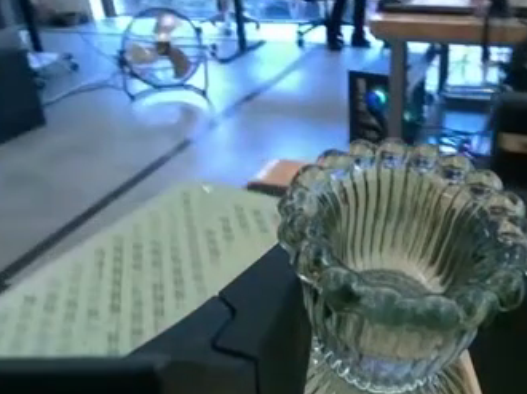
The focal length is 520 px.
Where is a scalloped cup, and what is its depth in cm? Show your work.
Location: (406, 233)
Opposite edges: (378, 145), (448, 362)
Span in pixels = sqrt((448 - 378)^2 + (362 - 145)^2) = 228 px
Real span: about 3.6 cm
Depth = focal length * real span / span in pixels = 520 * 3.6 / 228 = 8.2 cm
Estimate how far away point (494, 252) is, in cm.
7.8
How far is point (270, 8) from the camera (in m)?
4.598
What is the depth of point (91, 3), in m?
4.997
